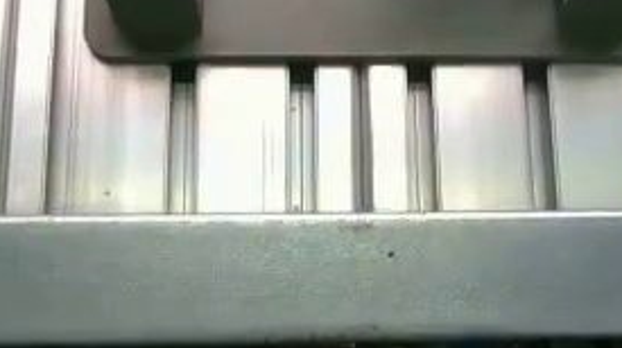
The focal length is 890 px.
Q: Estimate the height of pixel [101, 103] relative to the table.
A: about 0.0 cm
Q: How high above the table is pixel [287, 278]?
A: about 16.6 cm
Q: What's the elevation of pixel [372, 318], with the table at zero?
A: about 16.6 cm
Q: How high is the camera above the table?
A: about 28.0 cm
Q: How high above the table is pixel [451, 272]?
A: about 16.6 cm
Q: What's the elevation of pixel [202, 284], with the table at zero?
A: about 16.6 cm
